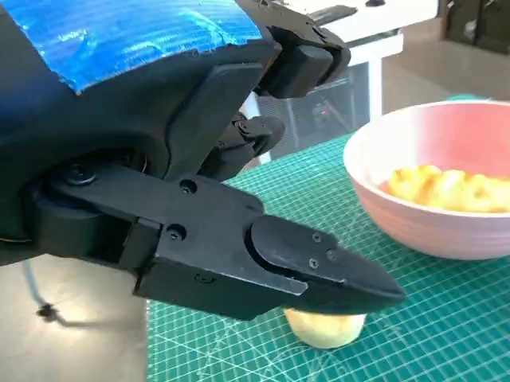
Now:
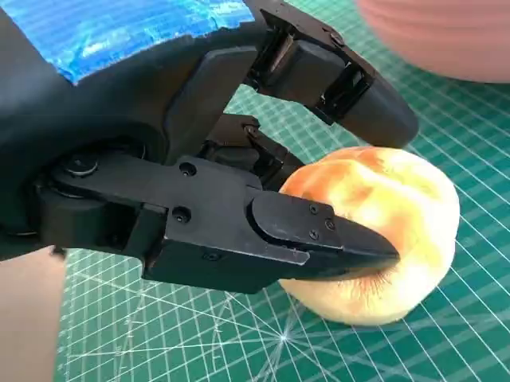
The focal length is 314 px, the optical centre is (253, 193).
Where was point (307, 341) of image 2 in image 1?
out of view
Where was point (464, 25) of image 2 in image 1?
[409, 232]
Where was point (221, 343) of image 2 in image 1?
out of view
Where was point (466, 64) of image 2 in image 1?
[413, 246]
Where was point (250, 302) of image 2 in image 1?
[283, 369]
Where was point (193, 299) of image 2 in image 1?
[245, 363]
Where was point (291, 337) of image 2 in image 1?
out of view
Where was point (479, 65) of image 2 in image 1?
[419, 249]
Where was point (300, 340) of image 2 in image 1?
out of view
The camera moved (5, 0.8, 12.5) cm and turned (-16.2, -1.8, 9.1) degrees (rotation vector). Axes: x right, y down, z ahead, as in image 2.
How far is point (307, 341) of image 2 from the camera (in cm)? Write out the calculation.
Match in image 1: out of view, so can't triangulate
Depth by eye ≈ 13.1 cm
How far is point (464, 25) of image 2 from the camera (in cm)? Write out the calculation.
Match in image 1: (409, 232)
Lens distortion: small
Corrected for the turn = (409, 232) rotated by (16.2, 1.8, -9.1) degrees = (421, 116)
Parallax in y = 116 - 25 = 91 px
Pixels from centre = 116 - 193 = -77 px
Depth = (focal length * move down - pixels from centre * move ahead) / parallax = (314 * 0.8 - (-77) * 12.5) / 91 = (251.2 - (-962.5)) / 91 = 1213.7 / 91 = 13.3 cm
